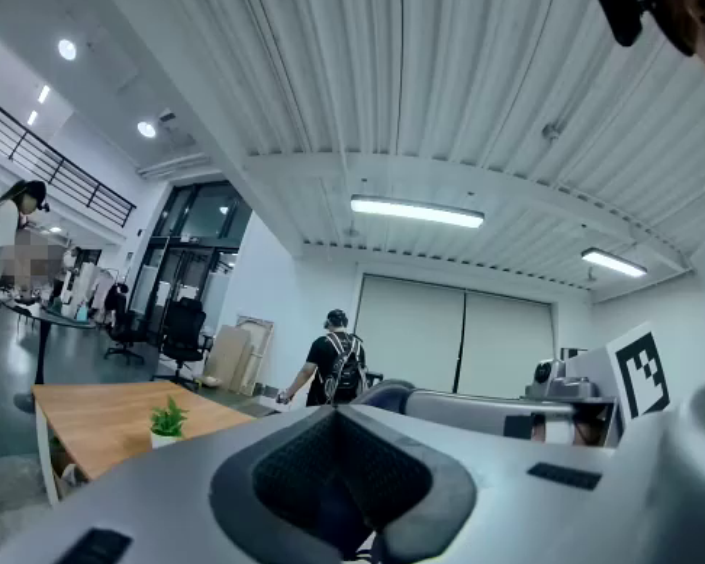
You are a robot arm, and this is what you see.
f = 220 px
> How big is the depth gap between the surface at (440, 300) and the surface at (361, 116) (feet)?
About 7.3 feet
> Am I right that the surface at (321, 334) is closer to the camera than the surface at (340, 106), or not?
No
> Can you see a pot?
Yes
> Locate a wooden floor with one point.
I can't find the wooden floor in this picture.
